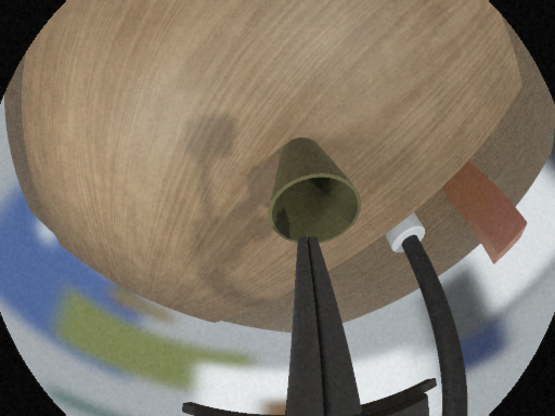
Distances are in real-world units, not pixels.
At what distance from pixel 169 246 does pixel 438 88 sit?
23.02 inches

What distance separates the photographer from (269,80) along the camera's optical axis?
0.171 meters

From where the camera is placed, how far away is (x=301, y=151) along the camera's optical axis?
0.563ft

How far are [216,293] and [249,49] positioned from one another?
0.613 metres

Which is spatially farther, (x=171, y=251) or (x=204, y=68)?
(x=171, y=251)

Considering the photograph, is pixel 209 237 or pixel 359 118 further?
pixel 209 237

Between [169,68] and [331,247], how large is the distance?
0.407 metres

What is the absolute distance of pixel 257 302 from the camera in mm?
576

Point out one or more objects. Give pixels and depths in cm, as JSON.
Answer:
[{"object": "cup", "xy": [312, 196], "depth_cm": 21.6}]

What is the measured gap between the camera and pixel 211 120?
0.200 metres

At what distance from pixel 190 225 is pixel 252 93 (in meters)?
0.256

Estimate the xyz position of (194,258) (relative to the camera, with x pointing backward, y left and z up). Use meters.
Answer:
(-0.396, 0.197, -0.119)

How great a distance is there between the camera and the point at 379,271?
87.16 inches

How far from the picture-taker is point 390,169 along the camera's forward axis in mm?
243

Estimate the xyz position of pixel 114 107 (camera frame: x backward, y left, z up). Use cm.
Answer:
(-16.5, 23.9, 14.7)

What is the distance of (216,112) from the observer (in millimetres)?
193

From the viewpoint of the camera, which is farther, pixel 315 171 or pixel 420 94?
pixel 420 94

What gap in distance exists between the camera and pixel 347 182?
130mm
